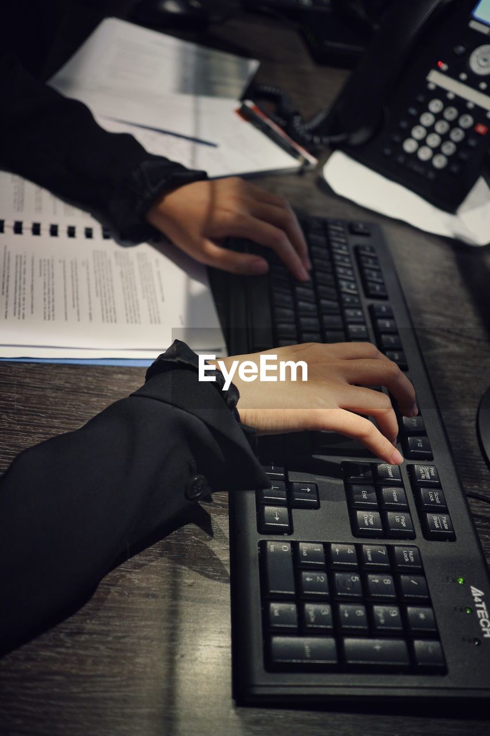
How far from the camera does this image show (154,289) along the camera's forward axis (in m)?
0.64

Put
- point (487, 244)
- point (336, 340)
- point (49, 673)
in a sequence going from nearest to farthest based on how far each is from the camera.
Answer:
1. point (49, 673)
2. point (336, 340)
3. point (487, 244)

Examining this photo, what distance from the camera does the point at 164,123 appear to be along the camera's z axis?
860mm

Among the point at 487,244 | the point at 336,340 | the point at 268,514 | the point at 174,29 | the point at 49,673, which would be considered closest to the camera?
the point at 49,673

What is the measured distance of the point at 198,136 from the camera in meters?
0.85

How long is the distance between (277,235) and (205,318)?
5.3 inches

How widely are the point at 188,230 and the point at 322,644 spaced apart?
1.54 ft

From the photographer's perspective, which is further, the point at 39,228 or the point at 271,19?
the point at 271,19

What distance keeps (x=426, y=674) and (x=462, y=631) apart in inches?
1.7

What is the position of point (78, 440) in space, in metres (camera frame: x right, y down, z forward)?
(-0.13, 0.06, 0.45)

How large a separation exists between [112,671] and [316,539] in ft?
0.54

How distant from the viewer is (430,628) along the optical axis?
407 millimetres

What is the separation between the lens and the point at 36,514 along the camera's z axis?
1.34 ft

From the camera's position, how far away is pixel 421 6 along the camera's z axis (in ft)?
2.72

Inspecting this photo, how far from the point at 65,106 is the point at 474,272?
22.6 inches

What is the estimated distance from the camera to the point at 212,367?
1.65 feet

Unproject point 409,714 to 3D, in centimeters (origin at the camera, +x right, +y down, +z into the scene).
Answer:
(11, 23, 39)

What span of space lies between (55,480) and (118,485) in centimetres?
4

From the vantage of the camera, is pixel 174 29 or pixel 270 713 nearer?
pixel 270 713

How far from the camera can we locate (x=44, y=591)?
15.0 inches

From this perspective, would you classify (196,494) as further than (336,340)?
No

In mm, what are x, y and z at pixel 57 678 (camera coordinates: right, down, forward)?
(-117, 194, 366)

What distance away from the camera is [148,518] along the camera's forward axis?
439 millimetres
